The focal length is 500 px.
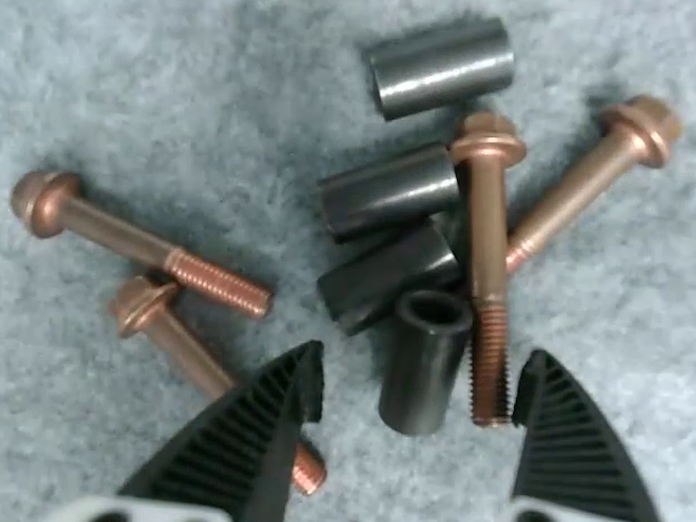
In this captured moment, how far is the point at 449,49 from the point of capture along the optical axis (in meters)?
0.12

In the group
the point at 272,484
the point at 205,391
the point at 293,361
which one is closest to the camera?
the point at 272,484

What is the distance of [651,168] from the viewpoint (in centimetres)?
12.7

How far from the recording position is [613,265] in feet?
0.43

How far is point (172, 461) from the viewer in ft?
0.28

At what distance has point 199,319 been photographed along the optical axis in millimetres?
146

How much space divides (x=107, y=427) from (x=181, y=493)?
83mm

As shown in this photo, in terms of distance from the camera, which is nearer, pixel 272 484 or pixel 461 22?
pixel 272 484

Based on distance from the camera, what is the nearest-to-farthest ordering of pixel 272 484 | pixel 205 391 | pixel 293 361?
pixel 272 484 → pixel 293 361 → pixel 205 391

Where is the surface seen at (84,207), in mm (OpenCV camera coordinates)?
(-72, -15, 140)

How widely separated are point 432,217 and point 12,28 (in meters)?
0.14

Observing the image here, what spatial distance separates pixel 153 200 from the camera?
0.486ft

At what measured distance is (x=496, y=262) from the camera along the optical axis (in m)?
0.12

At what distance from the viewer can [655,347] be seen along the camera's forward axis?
0.422 ft

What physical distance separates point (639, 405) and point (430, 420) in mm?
56

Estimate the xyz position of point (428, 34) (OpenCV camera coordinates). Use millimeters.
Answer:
(20, -58, 128)

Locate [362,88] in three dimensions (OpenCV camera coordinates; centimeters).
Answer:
(0.4, -4.8, 14.0)

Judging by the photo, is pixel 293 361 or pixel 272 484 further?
pixel 293 361

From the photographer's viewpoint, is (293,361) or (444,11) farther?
(444,11)

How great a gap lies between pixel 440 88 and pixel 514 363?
7.4 cm

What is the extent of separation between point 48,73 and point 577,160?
0.505 feet

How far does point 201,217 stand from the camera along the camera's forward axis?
0.480 feet

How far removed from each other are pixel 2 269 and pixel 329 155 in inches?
4.10
